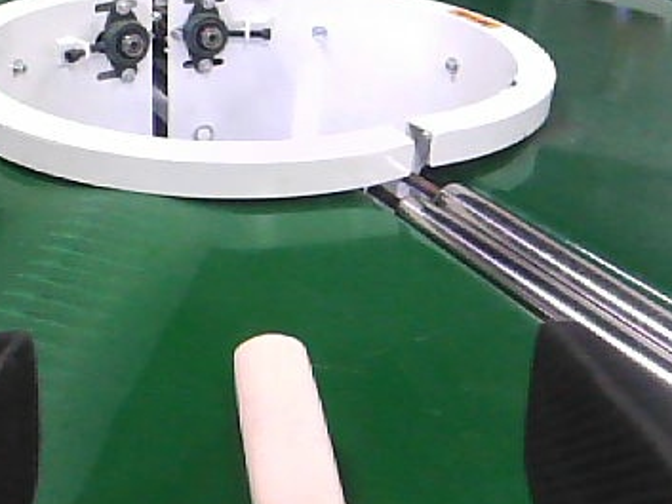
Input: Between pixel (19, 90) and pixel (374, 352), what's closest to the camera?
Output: pixel (374, 352)
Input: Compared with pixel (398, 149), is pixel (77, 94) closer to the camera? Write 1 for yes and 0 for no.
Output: 0
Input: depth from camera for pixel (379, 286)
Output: approx. 25.7 in
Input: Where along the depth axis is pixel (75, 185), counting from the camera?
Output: approx. 29.1 in
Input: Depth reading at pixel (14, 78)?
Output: approx. 39.5 in
